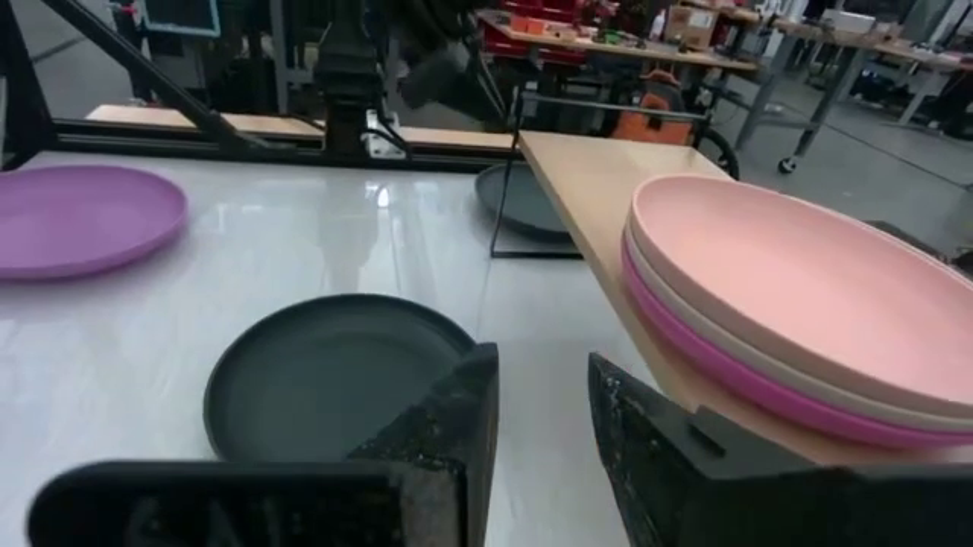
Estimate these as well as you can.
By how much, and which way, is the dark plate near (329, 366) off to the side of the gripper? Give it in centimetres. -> About 13.3 centimetres left.
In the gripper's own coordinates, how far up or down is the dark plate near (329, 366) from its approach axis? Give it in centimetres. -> Go 14.2 centimetres down.
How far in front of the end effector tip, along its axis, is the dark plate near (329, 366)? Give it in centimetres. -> I'd say 23.1 centimetres.
